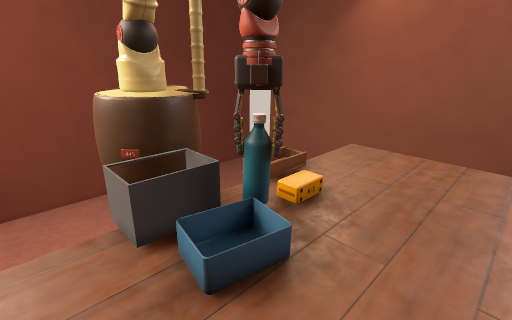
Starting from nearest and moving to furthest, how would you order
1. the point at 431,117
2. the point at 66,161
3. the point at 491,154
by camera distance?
the point at 491,154 → the point at 431,117 → the point at 66,161

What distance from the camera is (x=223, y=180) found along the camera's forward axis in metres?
2.824

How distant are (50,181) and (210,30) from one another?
201.8cm

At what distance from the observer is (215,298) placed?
1.340ft

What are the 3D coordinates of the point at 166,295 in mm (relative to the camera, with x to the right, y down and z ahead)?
(-136, 206, 413)

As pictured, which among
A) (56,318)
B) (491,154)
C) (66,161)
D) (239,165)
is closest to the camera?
(56,318)

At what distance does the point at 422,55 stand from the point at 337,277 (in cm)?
209.9

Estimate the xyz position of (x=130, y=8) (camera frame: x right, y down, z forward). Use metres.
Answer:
(-0.390, -0.471, 0.845)

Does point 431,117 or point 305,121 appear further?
point 305,121

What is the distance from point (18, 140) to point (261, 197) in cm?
220.7

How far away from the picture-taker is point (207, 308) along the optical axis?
0.391 meters

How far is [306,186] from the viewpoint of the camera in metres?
0.699

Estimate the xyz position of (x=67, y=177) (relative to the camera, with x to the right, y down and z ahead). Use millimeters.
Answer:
(-1545, 143, 2229)

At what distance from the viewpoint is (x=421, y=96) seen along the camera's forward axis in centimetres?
204.0

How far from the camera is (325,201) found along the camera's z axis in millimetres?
713

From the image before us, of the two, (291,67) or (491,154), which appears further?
(291,67)

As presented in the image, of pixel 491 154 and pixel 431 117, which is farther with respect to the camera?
pixel 431 117

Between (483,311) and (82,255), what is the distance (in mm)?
656

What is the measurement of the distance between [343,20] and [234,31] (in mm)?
1234

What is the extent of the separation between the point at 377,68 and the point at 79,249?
234.7cm

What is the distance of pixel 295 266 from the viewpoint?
1.565ft

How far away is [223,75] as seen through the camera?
3.068 m

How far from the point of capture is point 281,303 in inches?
15.81
